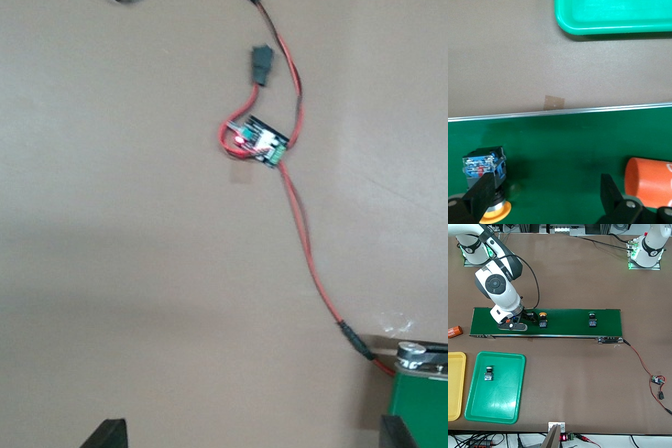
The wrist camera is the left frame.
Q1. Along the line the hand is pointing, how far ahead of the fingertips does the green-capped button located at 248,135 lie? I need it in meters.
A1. Along the gripper's pointing direction, the green-capped button located at 248,135 lies ahead of the fingertips by 0.29 meters.

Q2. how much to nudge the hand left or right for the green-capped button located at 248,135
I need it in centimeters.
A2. The sideways correction needed to align the end effector with the green-capped button located at 248,135 is 3 centimeters to the left.

